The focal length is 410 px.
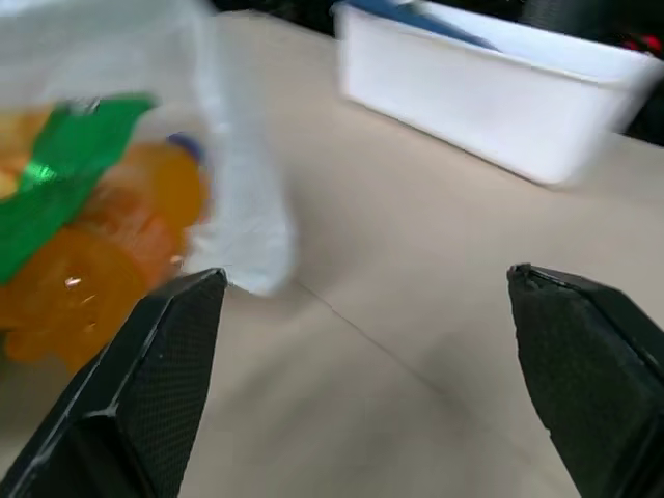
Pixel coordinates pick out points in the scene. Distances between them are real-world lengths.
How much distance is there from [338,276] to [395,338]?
0.046 meters

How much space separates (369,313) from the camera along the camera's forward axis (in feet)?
0.631

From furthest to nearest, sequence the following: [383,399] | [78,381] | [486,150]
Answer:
[486,150] → [383,399] → [78,381]

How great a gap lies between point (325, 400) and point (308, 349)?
27 mm

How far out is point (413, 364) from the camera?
169mm

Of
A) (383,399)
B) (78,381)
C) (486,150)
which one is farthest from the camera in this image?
(486,150)

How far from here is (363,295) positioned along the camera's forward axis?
0.660ft

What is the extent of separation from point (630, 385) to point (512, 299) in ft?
0.126

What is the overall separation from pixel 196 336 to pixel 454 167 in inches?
11.16

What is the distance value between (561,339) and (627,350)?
0.014 meters

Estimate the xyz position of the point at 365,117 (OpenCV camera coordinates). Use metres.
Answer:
(0.036, -0.122, 0.382)

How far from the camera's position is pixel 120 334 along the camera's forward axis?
65 mm

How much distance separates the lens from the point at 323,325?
18.7cm

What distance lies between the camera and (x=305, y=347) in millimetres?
177

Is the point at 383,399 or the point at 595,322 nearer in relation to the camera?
the point at 595,322

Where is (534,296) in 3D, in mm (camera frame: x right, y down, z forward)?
(44, 10, 86)

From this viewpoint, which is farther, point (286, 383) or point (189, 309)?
point (286, 383)

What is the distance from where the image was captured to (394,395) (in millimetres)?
157

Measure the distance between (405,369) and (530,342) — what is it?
3.48 inches

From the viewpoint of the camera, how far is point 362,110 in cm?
39.4

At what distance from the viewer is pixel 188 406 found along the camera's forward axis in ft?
0.242

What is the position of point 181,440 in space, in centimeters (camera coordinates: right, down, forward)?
(-2.5, 3.3, 7.1)
